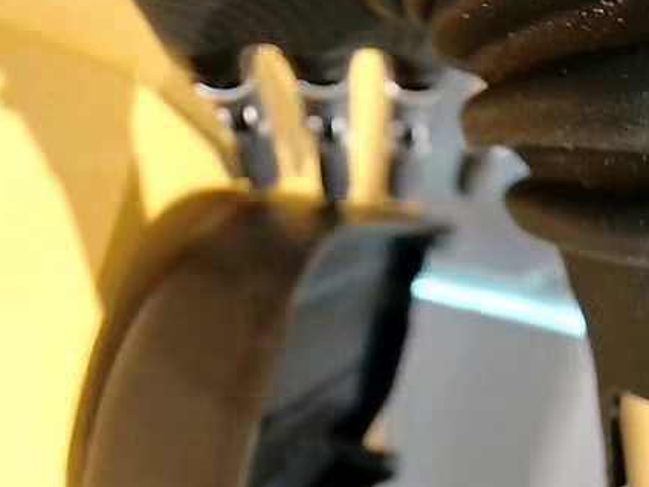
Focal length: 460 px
- How far back from the lens is the spot at (x=629, y=316)? Measure in cm. Just the number.
= 6.1
- Give me the range from the camera to the spot at (x=620, y=338). Measure in cm. Just the number.
= 6.3
- The spot at (x=69, y=32) closer than the spot at (x=80, y=445)? (Y/N)
= Y.
- delta depth the spot at (x=92, y=89) vs the spot at (x=521, y=58)? Measure in cm. Just the number.
= 6.4
- How far off is the spot at (x=367, y=32) from whoever took this picture? Measure in cm. Just the number.
= 10.1
- How far is the spot at (x=69, y=32) from the spot at (x=80, y=445)? Measure in cm. Just the number.
= 11.4
